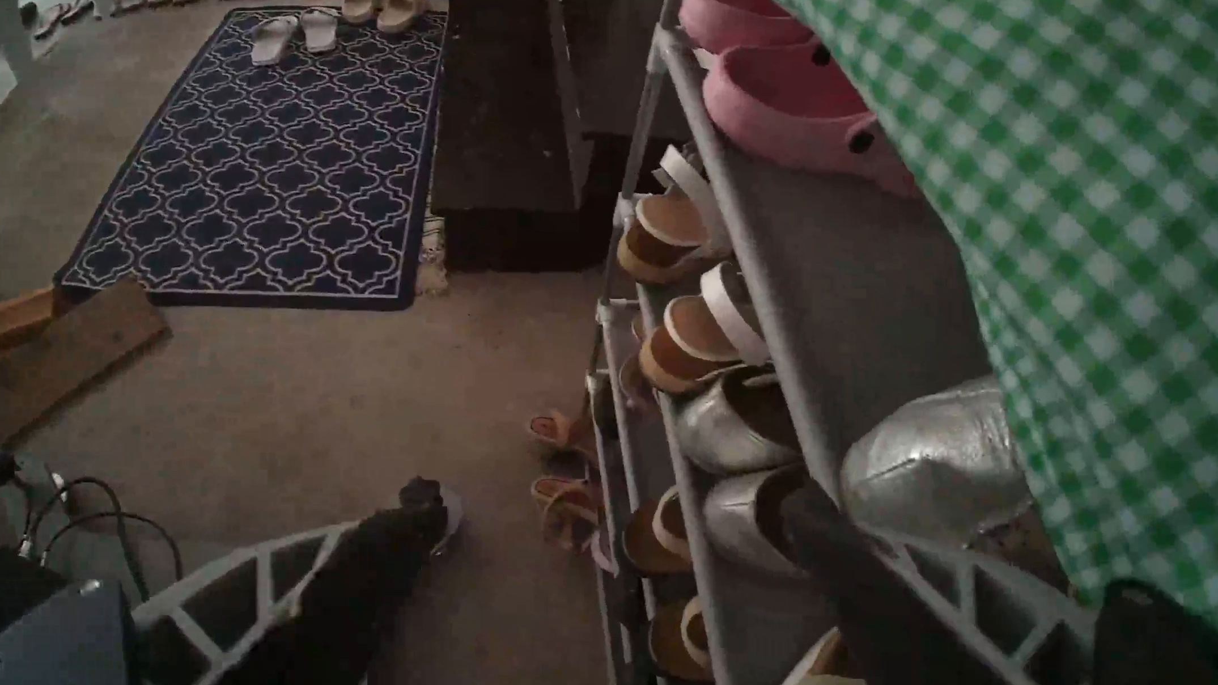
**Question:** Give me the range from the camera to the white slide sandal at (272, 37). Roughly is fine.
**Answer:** Roughly 145 centimetres from the viewpoint.

